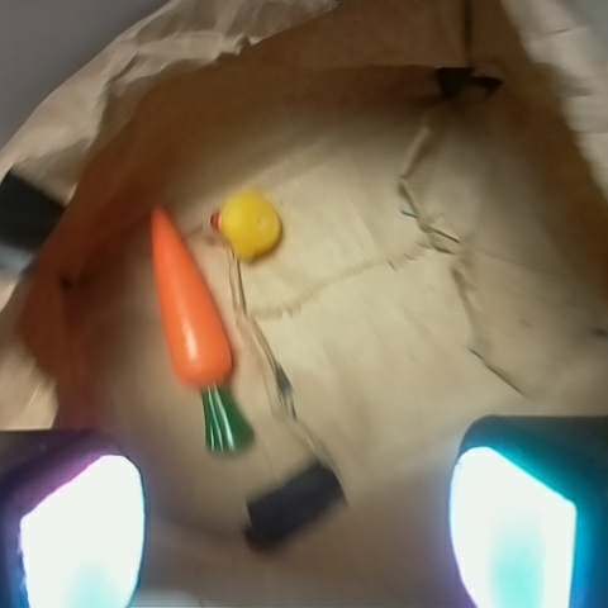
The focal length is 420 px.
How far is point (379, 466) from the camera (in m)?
0.204
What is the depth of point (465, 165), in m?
0.215
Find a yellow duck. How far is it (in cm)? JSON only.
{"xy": [247, 222], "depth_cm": 21.0}
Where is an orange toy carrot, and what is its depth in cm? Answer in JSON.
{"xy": [196, 341], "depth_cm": 20.2}
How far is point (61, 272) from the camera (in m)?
0.214
